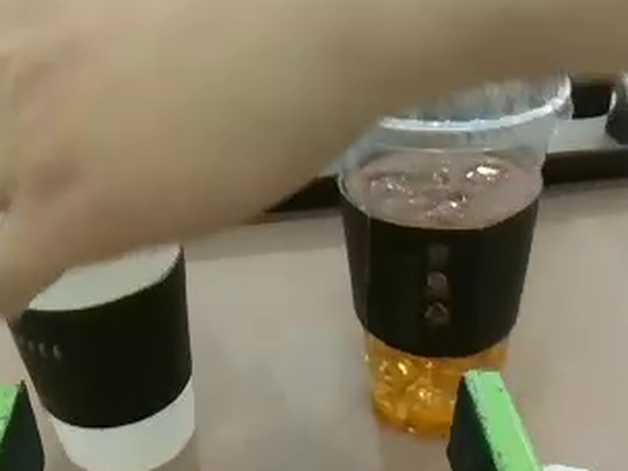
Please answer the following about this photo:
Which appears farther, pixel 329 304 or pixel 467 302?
pixel 329 304

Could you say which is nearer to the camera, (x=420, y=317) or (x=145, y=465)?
(x=420, y=317)

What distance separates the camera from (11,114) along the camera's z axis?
14.7 cm

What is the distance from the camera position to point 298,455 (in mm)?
304

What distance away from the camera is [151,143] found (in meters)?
0.13

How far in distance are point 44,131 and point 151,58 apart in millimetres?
30

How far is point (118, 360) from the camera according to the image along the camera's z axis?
0.855 feet

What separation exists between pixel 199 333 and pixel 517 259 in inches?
7.16

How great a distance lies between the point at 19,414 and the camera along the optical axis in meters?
0.12

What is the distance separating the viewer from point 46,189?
5.64 inches

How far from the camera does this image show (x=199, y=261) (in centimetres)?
44.3

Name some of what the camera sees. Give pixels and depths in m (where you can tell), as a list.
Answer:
- clear cup (438, 286)
- white cup (106, 360): 0.258 m

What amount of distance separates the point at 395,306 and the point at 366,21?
17.0 cm

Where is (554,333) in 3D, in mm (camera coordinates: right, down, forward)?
(121, 50, 363)

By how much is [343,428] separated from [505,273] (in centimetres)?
10.3

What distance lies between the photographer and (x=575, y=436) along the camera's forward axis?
30.1 centimetres

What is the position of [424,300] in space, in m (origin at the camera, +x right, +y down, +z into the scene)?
(0.039, 0.023, 0.263)

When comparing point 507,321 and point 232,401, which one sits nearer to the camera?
point 507,321
